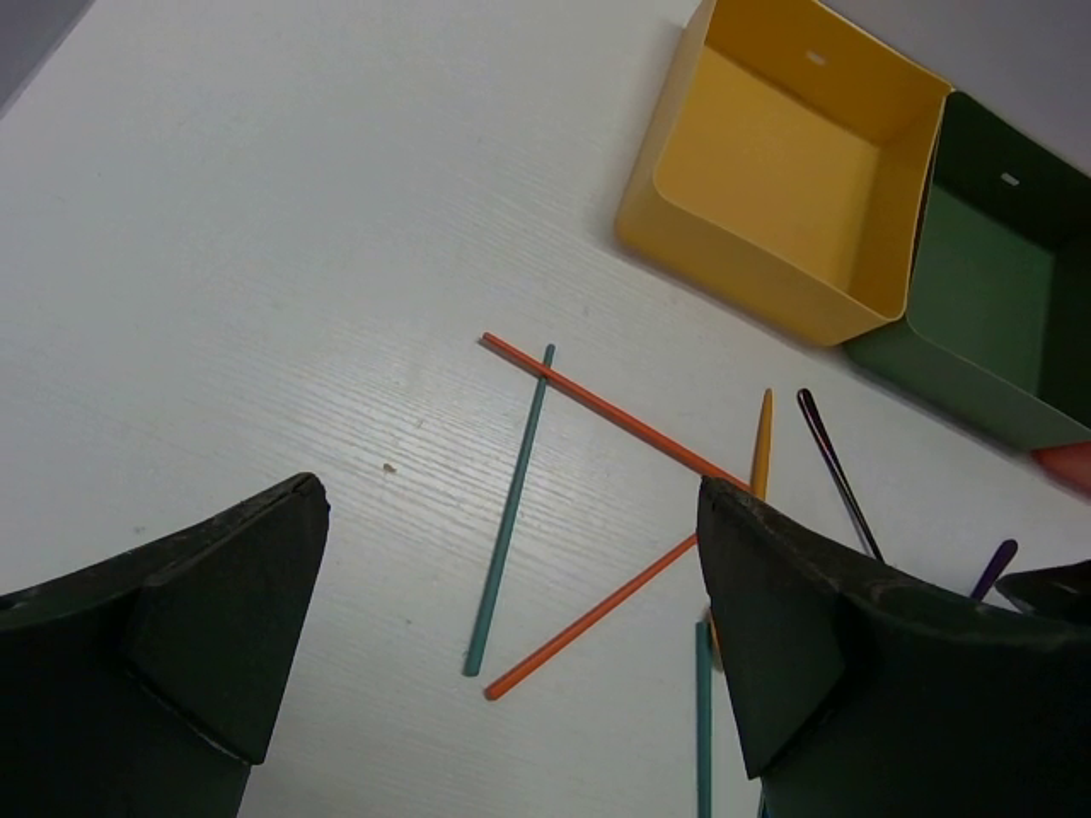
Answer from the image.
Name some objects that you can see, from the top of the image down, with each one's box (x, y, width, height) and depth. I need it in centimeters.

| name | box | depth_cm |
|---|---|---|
| yellow plastic bin | [615, 0, 336, 346] | 48.1 |
| green plastic bin | [846, 92, 245, 358] | 51.2 |
| orange stick | [482, 332, 268, 159] | 40.2 |
| green stick | [464, 344, 92, 333] | 34.1 |
| black stick | [798, 389, 88, 175] | 44.1 |
| orange stick | [484, 390, 288, 310] | 35.5 |
| red plastic bin | [1033, 441, 58, 57] | 48.1 |
| green stick | [696, 620, 17, 198] | 38.0 |

